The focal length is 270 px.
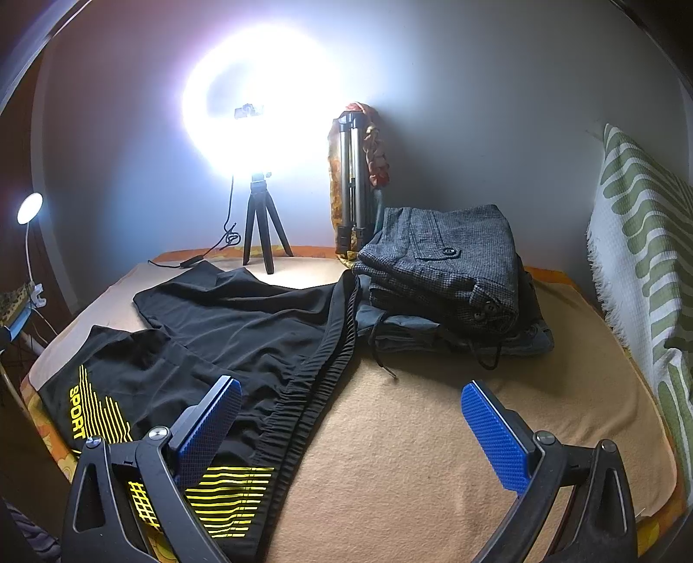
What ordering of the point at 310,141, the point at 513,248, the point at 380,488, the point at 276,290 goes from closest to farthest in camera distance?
1. the point at 380,488
2. the point at 513,248
3. the point at 276,290
4. the point at 310,141

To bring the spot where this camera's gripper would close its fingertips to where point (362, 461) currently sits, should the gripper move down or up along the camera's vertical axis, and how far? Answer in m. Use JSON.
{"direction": "down", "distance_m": 0.101}

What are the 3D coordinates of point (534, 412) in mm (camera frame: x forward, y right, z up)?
(218, 199, -121)

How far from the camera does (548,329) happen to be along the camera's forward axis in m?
0.30

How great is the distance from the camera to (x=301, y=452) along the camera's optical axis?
8.08 inches

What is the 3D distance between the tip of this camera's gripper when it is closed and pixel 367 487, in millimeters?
125

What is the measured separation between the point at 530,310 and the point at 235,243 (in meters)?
0.66

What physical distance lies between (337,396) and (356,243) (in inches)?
13.24

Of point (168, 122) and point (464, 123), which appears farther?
point (168, 122)

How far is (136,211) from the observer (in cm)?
65.0

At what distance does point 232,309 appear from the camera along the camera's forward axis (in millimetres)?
391

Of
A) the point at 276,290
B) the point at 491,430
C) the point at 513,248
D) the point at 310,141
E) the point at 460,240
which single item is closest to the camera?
the point at 491,430

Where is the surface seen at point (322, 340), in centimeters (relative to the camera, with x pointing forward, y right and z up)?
(32.4, -3.3, -4.9)

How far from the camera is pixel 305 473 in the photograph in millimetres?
189

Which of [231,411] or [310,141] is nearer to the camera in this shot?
[231,411]

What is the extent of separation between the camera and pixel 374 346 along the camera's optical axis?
290mm

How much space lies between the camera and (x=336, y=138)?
1.496 ft

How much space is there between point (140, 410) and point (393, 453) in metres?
0.28

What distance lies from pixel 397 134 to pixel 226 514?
621mm

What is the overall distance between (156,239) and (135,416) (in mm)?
700

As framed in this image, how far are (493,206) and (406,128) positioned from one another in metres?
0.23

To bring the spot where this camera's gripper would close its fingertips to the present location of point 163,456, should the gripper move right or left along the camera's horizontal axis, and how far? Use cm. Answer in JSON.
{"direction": "left", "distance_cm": 5.4}

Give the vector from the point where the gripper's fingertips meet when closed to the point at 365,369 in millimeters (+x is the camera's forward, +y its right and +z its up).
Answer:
(163, 17, -40)

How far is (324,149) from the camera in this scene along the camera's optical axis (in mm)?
487

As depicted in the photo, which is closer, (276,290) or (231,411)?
(231,411)

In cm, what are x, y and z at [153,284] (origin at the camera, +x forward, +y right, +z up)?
(49.5, -45.1, 3.7)

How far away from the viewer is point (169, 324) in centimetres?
35.9
